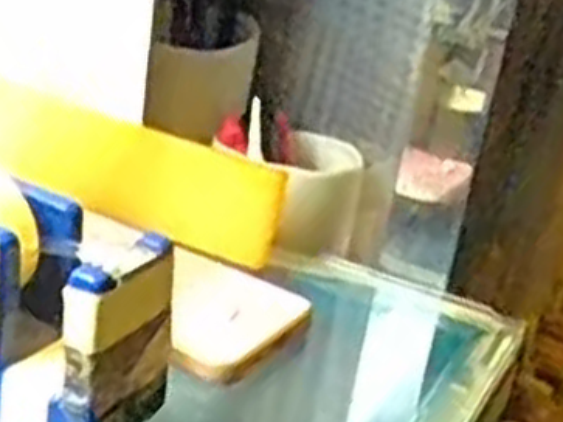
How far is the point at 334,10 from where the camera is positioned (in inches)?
25.60

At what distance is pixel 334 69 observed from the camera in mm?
663

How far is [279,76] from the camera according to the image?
690 millimetres

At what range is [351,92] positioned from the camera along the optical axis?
25.98 inches

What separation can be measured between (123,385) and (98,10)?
26.3 cm

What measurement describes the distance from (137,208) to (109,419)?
9.38 inches

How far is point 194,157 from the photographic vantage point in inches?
22.89

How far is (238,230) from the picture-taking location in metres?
0.579

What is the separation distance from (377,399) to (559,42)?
208 mm

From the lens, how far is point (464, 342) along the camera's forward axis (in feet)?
1.726

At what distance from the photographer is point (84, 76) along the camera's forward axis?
61.1cm

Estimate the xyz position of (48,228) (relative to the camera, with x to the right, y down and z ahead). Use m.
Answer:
(-0.082, 0.006, 0.398)

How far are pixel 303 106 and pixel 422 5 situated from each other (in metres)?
0.109

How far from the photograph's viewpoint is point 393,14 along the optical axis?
62.6 centimetres

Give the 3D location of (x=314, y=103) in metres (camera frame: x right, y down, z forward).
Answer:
(0.019, -0.064, 0.681)

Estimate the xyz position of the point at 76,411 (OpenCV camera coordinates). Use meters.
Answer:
(-0.069, 0.067, 0.376)

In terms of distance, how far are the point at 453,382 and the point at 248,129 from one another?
0.192 meters
